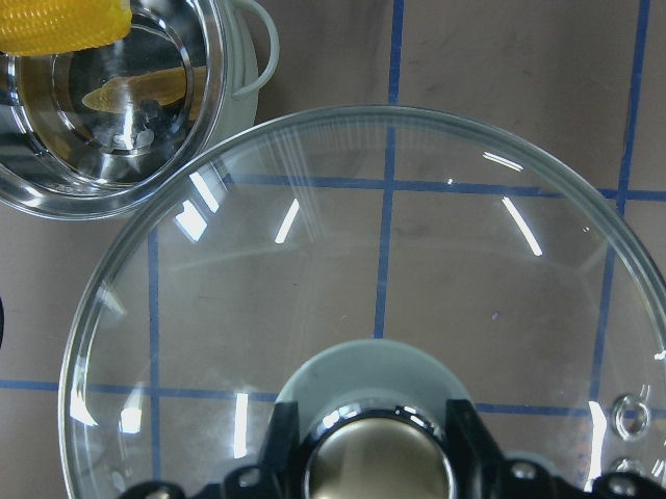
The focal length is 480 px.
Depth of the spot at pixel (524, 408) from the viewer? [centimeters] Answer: 51.5 cm
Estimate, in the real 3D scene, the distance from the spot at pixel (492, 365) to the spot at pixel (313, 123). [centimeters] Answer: 40.3 cm
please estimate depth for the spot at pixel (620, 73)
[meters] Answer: 0.464 m
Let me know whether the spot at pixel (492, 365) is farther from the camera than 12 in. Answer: yes
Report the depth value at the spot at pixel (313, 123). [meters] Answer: 0.197 m
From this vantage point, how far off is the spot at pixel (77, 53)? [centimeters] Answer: 44.4 cm
